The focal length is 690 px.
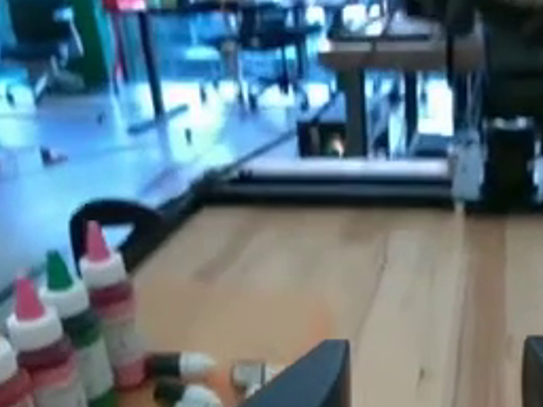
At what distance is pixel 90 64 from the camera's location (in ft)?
15.904

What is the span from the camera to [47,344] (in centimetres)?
40.3

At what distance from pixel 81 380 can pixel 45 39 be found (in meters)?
4.737

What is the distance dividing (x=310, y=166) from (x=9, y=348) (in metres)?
0.574

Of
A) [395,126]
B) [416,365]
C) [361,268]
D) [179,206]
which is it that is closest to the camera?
[416,365]

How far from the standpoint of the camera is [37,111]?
5.040m

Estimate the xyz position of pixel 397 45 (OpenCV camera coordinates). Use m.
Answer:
(0.357, -0.441, 1.927)

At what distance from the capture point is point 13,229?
10.702 ft

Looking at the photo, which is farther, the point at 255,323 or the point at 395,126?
the point at 395,126

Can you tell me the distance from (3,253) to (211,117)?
6.696ft

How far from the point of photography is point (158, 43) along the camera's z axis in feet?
15.227

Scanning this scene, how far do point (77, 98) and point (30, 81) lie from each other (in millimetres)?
302

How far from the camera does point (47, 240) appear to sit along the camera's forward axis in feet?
10.196

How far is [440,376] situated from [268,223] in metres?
0.346

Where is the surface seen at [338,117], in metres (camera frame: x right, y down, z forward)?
(0.263, -0.325, 2.650)

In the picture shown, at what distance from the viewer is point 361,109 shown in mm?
2134

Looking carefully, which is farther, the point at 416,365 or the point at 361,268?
the point at 361,268

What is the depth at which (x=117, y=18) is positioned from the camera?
4.696 metres

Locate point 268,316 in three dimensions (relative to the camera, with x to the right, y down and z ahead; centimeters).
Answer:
(-0.1, 9.5, 57.4)

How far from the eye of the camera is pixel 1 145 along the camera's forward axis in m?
4.450

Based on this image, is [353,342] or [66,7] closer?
[353,342]

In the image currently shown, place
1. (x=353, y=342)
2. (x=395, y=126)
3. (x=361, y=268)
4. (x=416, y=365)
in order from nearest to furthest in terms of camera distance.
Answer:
1. (x=416, y=365)
2. (x=353, y=342)
3. (x=361, y=268)
4. (x=395, y=126)

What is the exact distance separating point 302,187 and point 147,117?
405.1 cm
